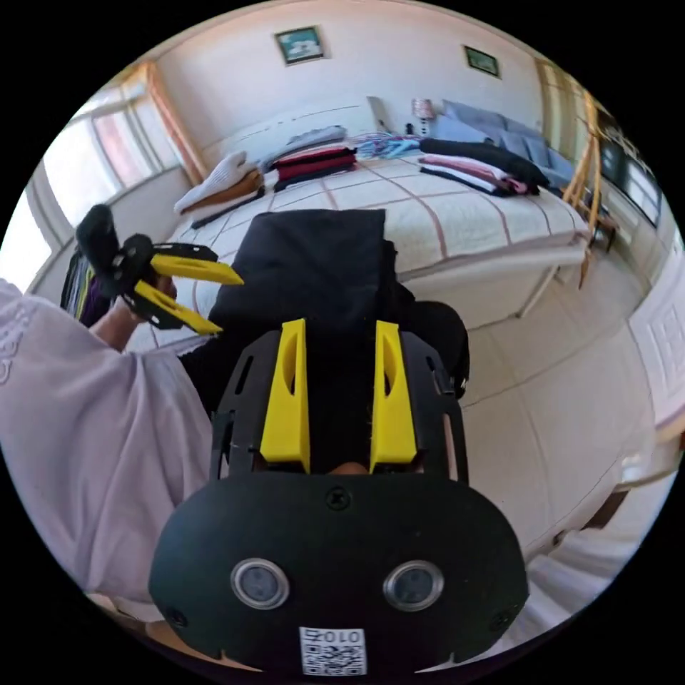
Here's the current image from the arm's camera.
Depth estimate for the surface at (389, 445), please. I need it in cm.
It's about 6.2 centimetres away.

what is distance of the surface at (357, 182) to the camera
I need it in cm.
46.5 centimetres or so.

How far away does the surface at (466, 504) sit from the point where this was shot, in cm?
The surface at (466, 504) sits about 4.1 centimetres away.

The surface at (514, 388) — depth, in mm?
Roughly 605 millimetres from the viewpoint.

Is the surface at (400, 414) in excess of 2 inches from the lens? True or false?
true

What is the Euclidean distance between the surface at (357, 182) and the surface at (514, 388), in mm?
About 916 millimetres, straight-line.

